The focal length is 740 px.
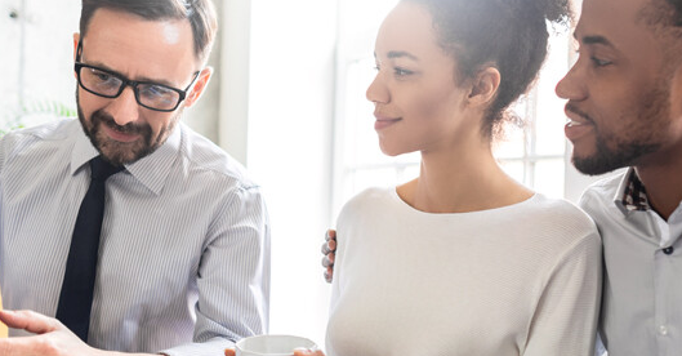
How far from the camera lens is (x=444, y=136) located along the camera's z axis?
130cm

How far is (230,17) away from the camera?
12.8 feet

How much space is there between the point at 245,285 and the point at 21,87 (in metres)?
2.47

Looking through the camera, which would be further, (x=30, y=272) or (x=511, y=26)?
(x=30, y=272)

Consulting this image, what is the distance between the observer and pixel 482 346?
114cm

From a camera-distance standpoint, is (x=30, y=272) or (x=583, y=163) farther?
(x=30, y=272)

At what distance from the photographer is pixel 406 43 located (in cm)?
128

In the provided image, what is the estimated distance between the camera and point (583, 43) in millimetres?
1113

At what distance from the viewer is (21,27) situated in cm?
346

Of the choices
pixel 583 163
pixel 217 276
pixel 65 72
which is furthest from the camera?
pixel 65 72

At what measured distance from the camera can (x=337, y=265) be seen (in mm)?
1467

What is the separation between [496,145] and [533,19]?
0.23m

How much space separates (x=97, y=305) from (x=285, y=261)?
224cm

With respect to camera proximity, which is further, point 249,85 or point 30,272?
point 249,85

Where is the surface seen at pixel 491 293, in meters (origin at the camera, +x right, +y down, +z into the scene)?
(0.23, 0.18, 1.15)

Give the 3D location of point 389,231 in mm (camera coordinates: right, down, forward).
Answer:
(89, 98, 1355)

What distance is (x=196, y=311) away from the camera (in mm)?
1499

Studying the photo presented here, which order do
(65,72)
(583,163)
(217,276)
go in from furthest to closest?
(65,72) > (217,276) > (583,163)

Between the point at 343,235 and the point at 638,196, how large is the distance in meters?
0.56

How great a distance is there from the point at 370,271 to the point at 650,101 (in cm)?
55

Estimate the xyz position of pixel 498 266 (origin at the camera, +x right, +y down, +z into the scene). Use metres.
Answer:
(0.25, 0.14, 1.17)

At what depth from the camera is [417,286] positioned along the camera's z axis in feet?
4.08

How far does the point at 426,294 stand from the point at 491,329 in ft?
0.44
